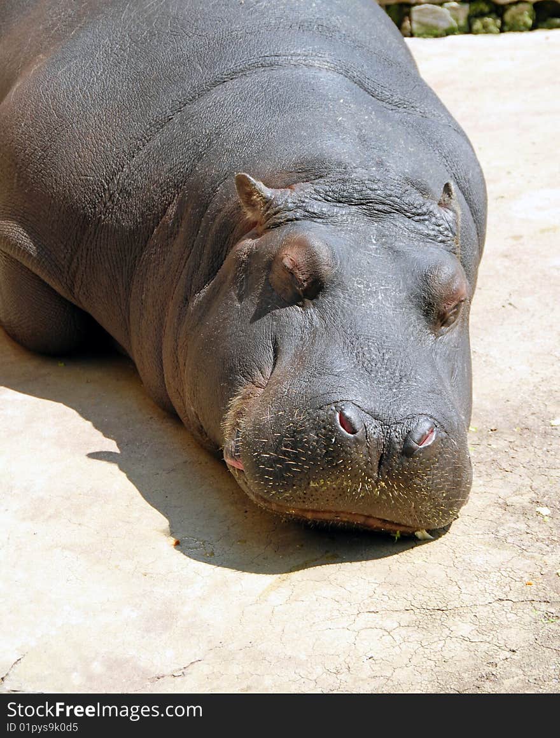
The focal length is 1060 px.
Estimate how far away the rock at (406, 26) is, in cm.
1345.3
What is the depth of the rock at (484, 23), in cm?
1352.3
